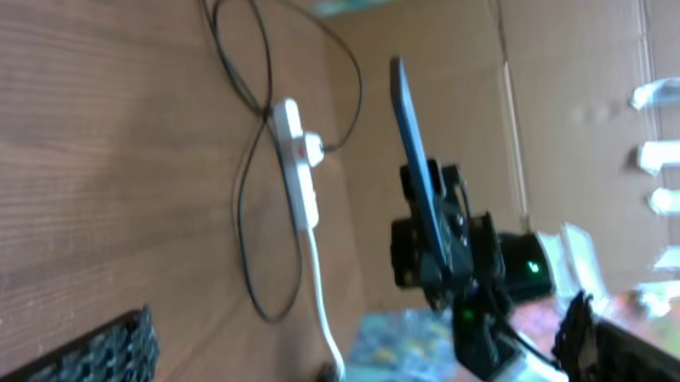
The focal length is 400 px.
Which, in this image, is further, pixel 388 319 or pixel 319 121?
pixel 388 319

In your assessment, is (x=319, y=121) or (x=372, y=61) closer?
(x=319, y=121)

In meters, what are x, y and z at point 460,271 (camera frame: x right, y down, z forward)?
(0.103, 0.069, 0.337)

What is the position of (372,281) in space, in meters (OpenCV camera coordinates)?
(0.090, 0.249, 1.079)

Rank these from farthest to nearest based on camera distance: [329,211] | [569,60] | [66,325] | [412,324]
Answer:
[412,324] > [569,60] > [329,211] > [66,325]

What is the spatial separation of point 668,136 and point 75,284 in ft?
3.719

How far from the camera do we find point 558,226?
37.67 inches

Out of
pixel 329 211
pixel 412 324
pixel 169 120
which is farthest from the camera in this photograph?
pixel 412 324

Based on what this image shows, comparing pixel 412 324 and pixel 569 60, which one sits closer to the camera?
pixel 569 60

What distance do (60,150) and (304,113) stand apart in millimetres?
555

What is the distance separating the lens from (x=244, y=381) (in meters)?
0.424

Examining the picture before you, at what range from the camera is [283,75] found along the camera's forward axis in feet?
2.251

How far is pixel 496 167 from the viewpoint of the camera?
0.977 metres

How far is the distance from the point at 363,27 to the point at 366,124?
0.249m

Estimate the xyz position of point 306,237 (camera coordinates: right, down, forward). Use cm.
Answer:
(-5.8, 7.9, 68.1)

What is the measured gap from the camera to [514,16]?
3.064 feet

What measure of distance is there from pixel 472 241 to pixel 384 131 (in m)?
0.710

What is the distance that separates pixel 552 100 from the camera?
0.931 meters

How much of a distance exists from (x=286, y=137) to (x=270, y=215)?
0.440ft

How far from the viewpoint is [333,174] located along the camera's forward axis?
3.118ft

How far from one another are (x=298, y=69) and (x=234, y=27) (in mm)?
262

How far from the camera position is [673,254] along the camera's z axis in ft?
2.966

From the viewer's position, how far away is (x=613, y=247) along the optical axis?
0.933 m
